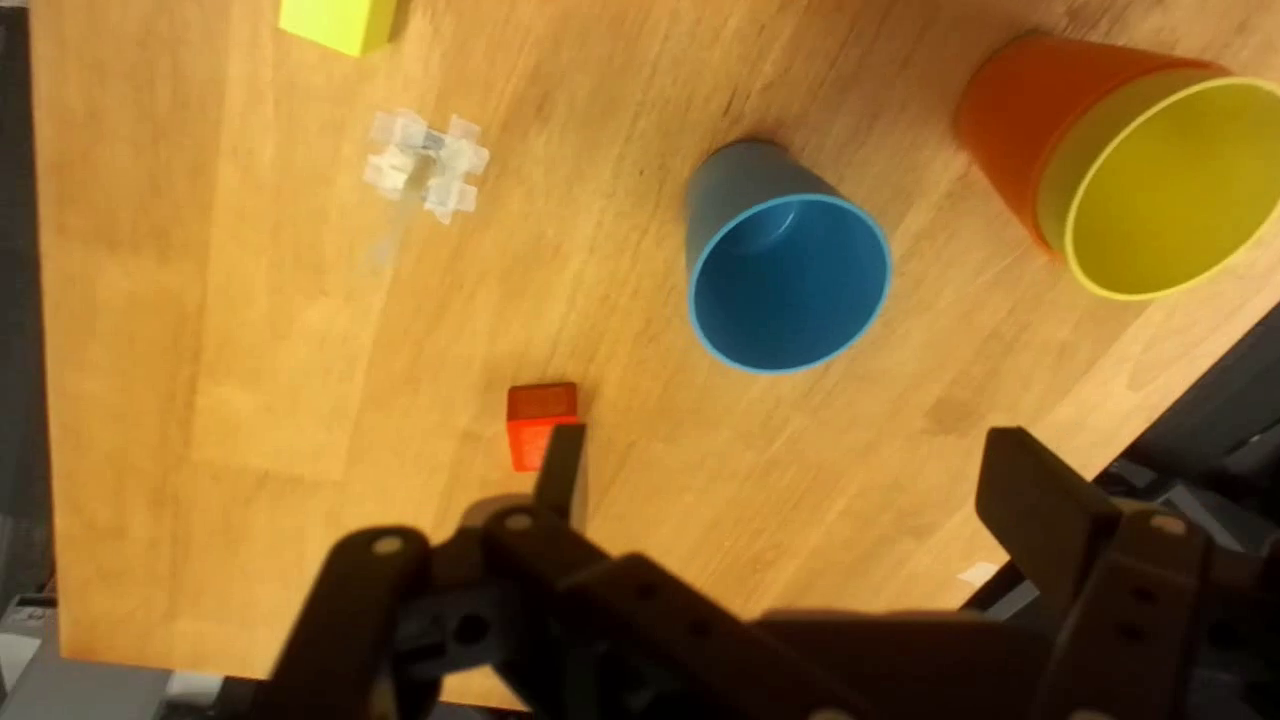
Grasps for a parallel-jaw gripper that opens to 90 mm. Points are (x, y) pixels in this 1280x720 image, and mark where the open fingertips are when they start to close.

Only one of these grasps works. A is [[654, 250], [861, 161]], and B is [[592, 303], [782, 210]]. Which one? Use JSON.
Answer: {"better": "A", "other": "slips"}

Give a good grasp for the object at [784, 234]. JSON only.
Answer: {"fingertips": [[672, 303], [877, 200]]}

